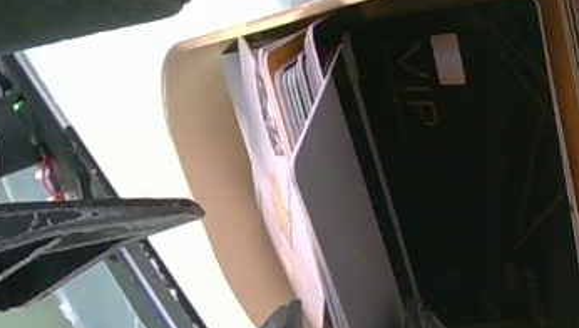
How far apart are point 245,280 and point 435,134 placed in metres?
0.108

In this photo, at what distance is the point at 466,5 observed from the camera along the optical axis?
150 millimetres

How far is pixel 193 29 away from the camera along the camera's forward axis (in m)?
0.304

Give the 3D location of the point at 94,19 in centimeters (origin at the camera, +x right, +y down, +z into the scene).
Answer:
(-5.9, -4.4, 23.4)

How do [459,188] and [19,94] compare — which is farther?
[19,94]

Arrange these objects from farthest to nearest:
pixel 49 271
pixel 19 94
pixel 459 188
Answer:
pixel 19 94
pixel 49 271
pixel 459 188

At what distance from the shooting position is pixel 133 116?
0.425m

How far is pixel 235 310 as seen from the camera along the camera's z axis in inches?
15.81

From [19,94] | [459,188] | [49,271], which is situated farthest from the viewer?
[19,94]

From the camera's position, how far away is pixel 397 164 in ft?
0.560

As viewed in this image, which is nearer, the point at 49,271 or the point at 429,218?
the point at 429,218

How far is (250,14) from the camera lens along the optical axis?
257 millimetres

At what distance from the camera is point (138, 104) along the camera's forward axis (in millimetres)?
408

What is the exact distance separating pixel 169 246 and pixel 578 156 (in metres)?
0.357

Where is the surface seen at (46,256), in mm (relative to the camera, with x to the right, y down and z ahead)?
(-73, 28, 223)

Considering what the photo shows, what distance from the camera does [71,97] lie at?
53.9 centimetres

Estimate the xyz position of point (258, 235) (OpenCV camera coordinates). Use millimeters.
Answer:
(-10, 25, 248)

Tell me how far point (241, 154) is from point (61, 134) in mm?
384

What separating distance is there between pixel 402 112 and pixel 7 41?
142mm

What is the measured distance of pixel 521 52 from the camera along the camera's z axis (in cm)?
14.3

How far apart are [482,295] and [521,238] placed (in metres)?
0.018

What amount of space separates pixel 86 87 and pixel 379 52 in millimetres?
354
